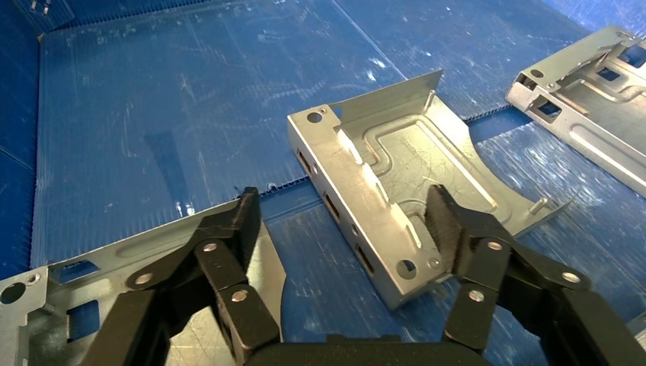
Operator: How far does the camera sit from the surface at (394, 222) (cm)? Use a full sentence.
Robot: From the viewpoint of this photo, the surface at (394, 222) is 15.1 centimeters away.
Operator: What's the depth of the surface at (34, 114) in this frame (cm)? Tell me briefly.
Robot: The surface at (34, 114) sits 22.8 centimeters from the camera.
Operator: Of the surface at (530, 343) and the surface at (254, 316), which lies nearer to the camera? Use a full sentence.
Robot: Comparing the surface at (530, 343) and the surface at (254, 316), the smaller distance from the camera belongs to the surface at (254, 316).
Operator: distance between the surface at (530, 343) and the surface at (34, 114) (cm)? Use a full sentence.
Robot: Measured in 3D, the distance from the surface at (530, 343) to the surface at (34, 114) is 32.4 centimeters.
